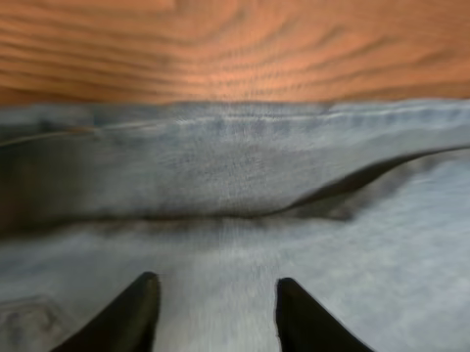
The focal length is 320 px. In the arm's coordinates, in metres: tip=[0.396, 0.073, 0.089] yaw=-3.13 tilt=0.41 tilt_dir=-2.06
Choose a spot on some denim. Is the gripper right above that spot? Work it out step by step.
Denim: at (70, 197)
Going straight down, the gripper lands at: (185, 217)
Offset right in the image ≈ -0.064 m
Offset up in the image ≈ 0.014 m
Image right, in the arm's axes = (cos(yaw), sin(yaw)) = (cos(-3.13), sin(-3.13)) = (-1.000, -0.012)
Image up, in the arm's axes = (-sin(yaw), cos(yaw)) = (0.012, -1.000)
Move = offset right × image right + offset up × image up = -0.064 × (-1.000, -0.012) + 0.014 × (0.012, -1.000) = (0.064, -0.013) m
New position = tip + move = (0.396, 0.073) + (0.064, -0.013) = (0.460, 0.060) m
Distance to move = √(0.064² + (-0.013)²) = 0.065 m
Lined up (within 0.02 m)? 0.065 ≥ 0.02, so no
